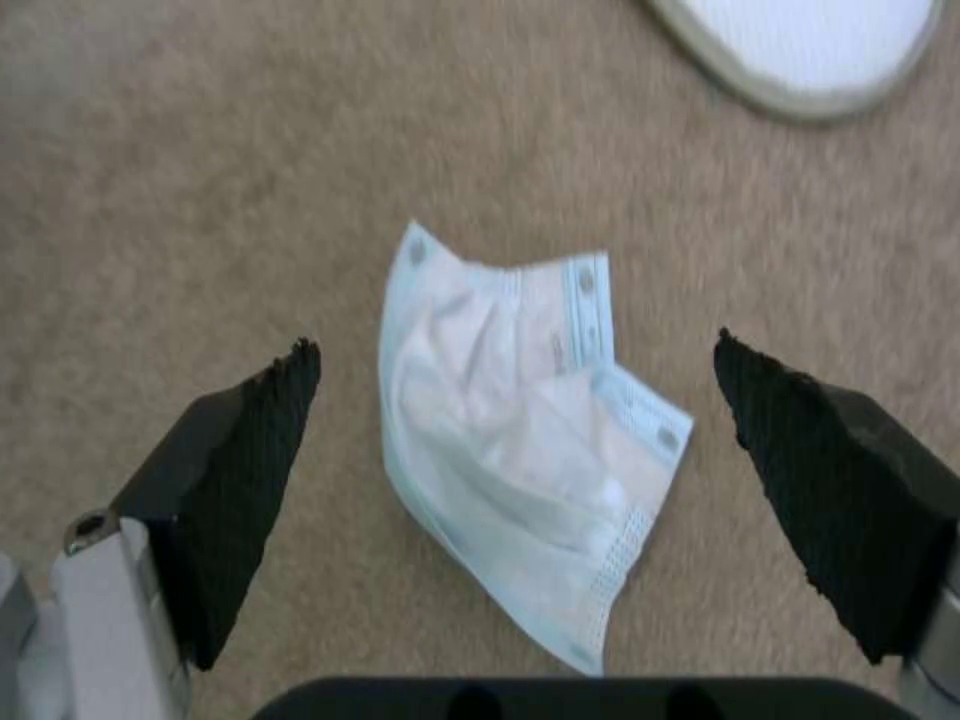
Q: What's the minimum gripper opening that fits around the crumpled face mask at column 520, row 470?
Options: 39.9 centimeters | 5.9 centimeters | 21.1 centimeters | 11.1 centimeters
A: 11.1 centimeters
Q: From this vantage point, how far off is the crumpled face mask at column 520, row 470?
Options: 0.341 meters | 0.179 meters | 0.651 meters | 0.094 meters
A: 0.179 meters
